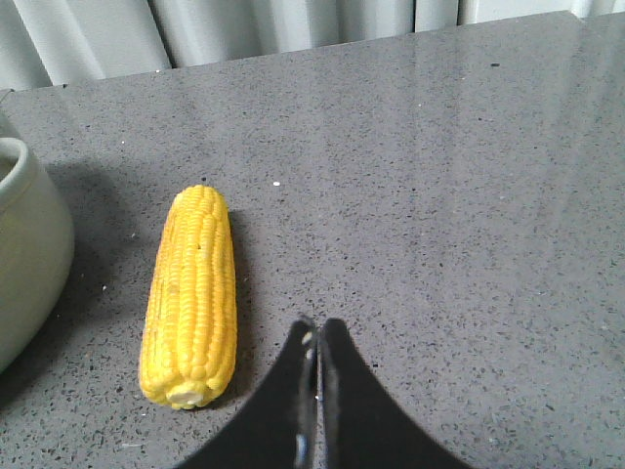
Input: lateral offset of the corn at pixel (x=189, y=332) from the gripper fingers? Roughly is fine.
Output: left 64 mm
Input: In the approach direction, what's the distance between the fingertips and the corn at pixel (x=189, y=332)? Roughly is fine.
Output: 115 mm
